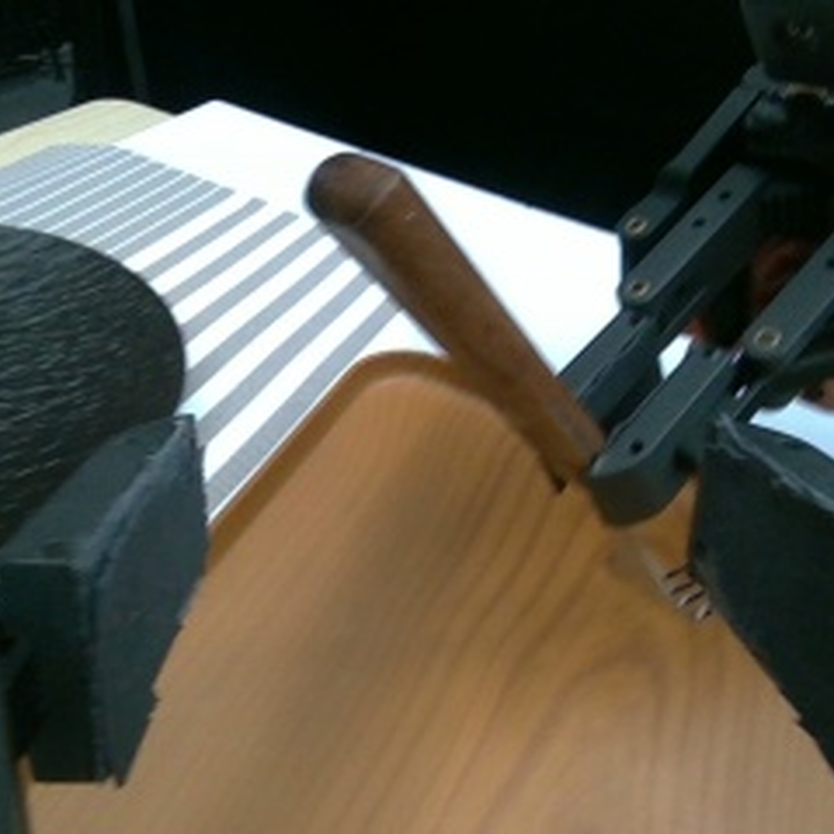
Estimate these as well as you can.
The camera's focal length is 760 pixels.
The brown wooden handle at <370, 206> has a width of 1 cm.
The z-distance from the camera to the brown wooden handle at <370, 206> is 10 cm.
